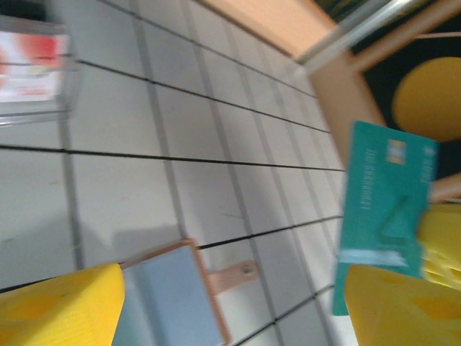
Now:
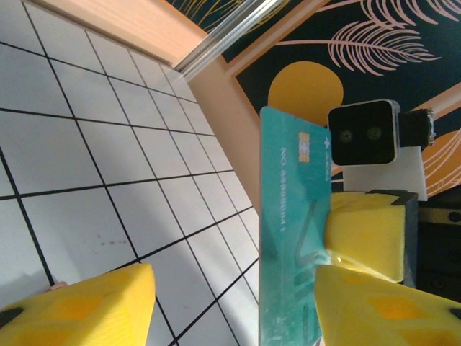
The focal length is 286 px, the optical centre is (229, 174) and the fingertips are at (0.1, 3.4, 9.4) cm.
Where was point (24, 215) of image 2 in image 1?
[166, 175]
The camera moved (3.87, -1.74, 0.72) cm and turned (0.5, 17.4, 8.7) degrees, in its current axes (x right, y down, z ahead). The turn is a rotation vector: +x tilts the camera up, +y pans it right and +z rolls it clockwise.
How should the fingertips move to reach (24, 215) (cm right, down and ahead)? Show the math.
In image 1: (166, 175)
Lens distortion: too large to triangulate
Depth by eye ~ 25.9 cm
Right of the camera ~ -18.8 cm
Down from the camera ~ 3.8 cm
From the fingertips = (right, down, depth) - fingertips = (-18.8, 3.8, 25.9) - (0.1, 3.4, 9.4) = (-18.9, 0.4, 16.5) cm
Would the fingertips close on that exact spot? no
